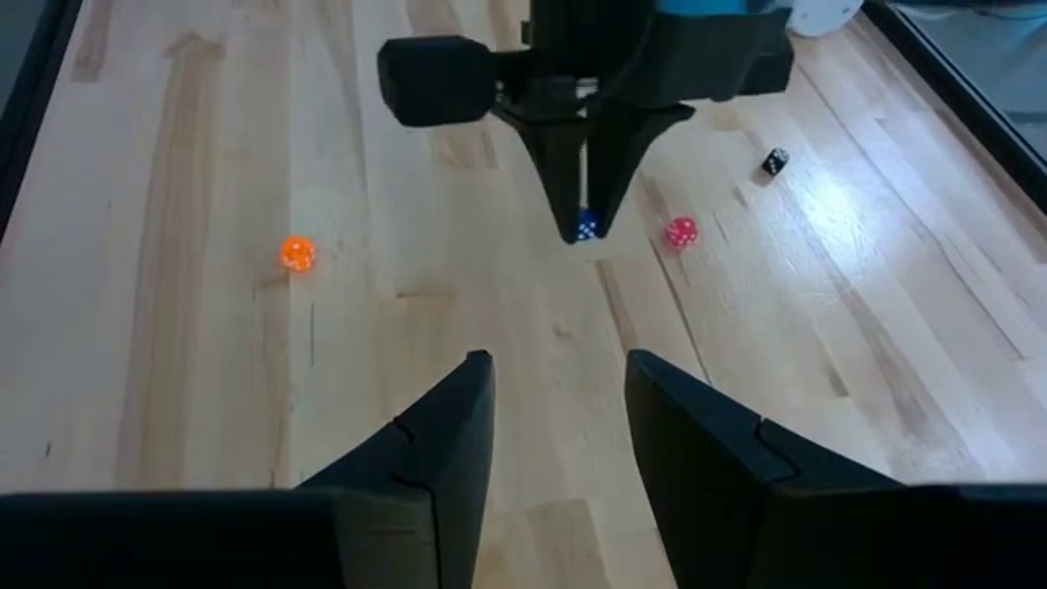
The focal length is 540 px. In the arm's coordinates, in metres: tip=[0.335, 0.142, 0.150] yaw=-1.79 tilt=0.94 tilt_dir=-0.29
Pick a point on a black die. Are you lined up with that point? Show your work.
Black die: at (772, 162)
Where the gripper would land, going straight down: (509, 523)
Offset right in the picture ~ 0.196 m
Offset up in the picture ~ 0.258 m
Picture right, in the arm's axes = (cos(yaw), sin(yaw)) = (cos(-1.79), sin(-1.79)) = (-0.217, -0.976)
Picture up, in the arm's axes = (-sin(yaw), cos(yaw)) = (0.976, -0.217)
Move = offset right * picture right + offset up * picture up = 0.196 * (-0.217, -0.976) + 0.258 * (0.976, -0.217) = (0.209, -0.247) m
Target = tip + move = (0.335, 0.142) + (0.209, -0.247) = (0.544, -0.105) m
Distance to move = sqrt(0.209**2 + (-0.247)**2) = 0.324 m
Lined up (within 0.02 m)? 0.324 >= 0.02, so no
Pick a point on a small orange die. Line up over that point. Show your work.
Small orange die: at (296, 252)
Where the gripper would land, going straight down: (509, 523)
Offset right in the picture ~ -0.119 m
Offset up in the picture ~ 0.131 m
Picture right, in the arm's axes = (cos(yaw), sin(yaw)) = (cos(-1.79), sin(-1.79)) = (-0.217, -0.976)
Picture up, in the arm's axes = (-sin(yaw), cos(yaw)) = (0.976, -0.217)
Move = offset right * picture right + offset up * picture up = -0.119 * (-0.217, -0.976) + 0.131 * (0.976, -0.217) = (0.154, 0.088) m
Target = tip + move = (0.335, 0.142) + (0.154, 0.088) = (0.489, 0.230) m
Distance to move = sqrt(0.154**2 + 0.088**2) = 0.177 m
Lined up already (within 0.02 m)? 0.177 >= 0.02, so no
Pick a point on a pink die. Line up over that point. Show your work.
Pink die: at (683, 233)
Where the gripper would land, going straight down: (509, 523)
Offset right in the picture ~ 0.109 m
Offset up in the picture ~ 0.177 m
Picture right, in the arm's axes = (cos(yaw), sin(yaw)) = (cos(-1.79), sin(-1.79)) = (-0.217, -0.976)
Picture up, in the arm's axes = (-sin(yaw), cos(yaw)) = (0.976, -0.217)
Move = offset right * picture right + offset up * picture up = 0.109 * (-0.217, -0.976) + 0.177 * (0.976, -0.217) = (0.149, -0.145) m
Target = tip + move = (0.335, 0.142) + (0.149, -0.145) = (0.484, -0.003) m
Distance to move = sqrt(0.149**2 + (-0.145)**2) = 0.208 m
Lined up already (within 0.02 m)? 0.208 >= 0.02, so no
